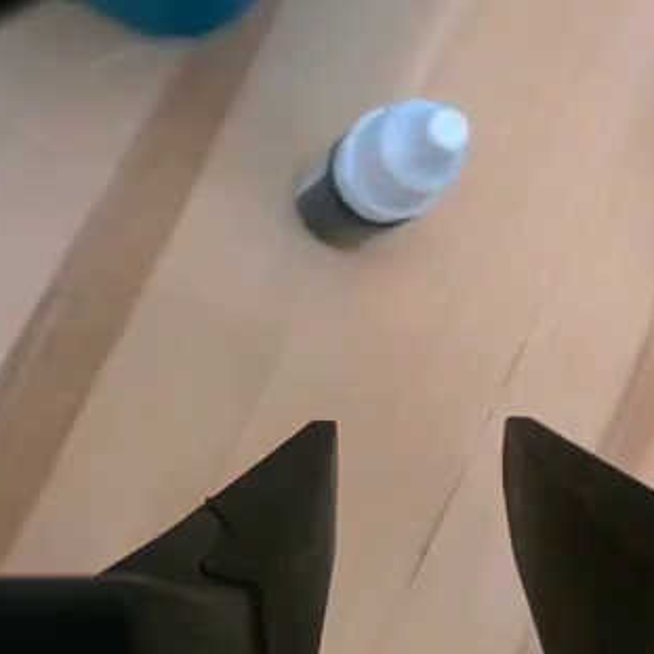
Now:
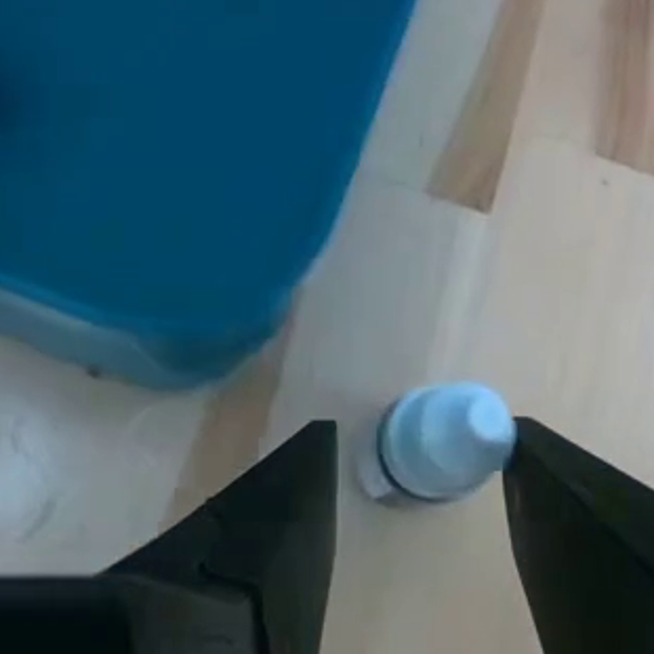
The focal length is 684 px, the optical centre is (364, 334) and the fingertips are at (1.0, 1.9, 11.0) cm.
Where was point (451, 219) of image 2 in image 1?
out of view
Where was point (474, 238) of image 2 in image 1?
out of view
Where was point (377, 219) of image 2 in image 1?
out of view
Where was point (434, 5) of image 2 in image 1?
out of view
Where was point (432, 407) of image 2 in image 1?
[395, 118]
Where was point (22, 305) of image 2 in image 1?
out of view
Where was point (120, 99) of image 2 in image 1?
out of view
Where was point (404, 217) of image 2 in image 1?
out of view
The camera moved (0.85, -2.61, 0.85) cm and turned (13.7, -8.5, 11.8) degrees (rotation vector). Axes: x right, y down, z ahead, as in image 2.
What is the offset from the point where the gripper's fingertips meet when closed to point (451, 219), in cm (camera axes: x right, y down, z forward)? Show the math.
Match in image 1: out of view, so can't triangulate
Estimated depth ≈ 15.6 cm
Right of the camera = (x − centre x) × depth / focal length = (451 − 364) × 15.6 / 684 = 2.0 cm
Down from the camera = (y − centre y) × depth / focal length = (219 − 334) × 15.6 / 684 = -2.6 cm
Offset = (right, down, depth) − fingertips = (2.0, -2.6, 15.6) − (1.0, 1.9, 11.0) = (1.0, -4.5, 4.6) cm
Between the fingers? no
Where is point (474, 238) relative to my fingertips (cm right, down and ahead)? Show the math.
Match in image 1: out of view, so can't triangulate
Estimated depth ≈ 15.6 cm
Right of the camera = (x − centre x) × depth / focal length = (474 − 364) × 15.6 / 684 = 2.5 cm
Down from the camera = (y − centre y) × depth / focal length = (238 − 334) × 15.6 / 684 = -2.2 cm
Offset = (right, down, depth) − fingertips = (2.5, -2.2, 15.6) − (1.0, 1.9, 11.0) = (1.5, -4.1, 4.6) cm
Between the fingers? no
